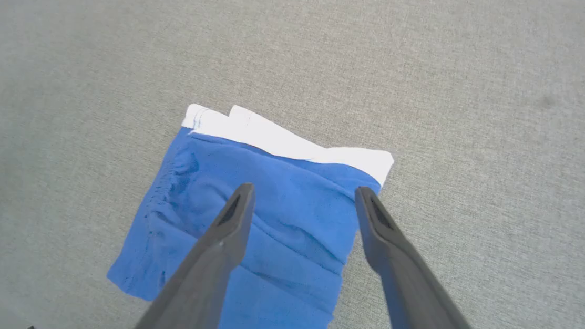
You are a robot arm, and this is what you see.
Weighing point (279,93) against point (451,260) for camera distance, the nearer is point (451,260).
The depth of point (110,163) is 23cm.
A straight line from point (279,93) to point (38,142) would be 25cm long.
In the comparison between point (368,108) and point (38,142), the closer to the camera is point (368,108).
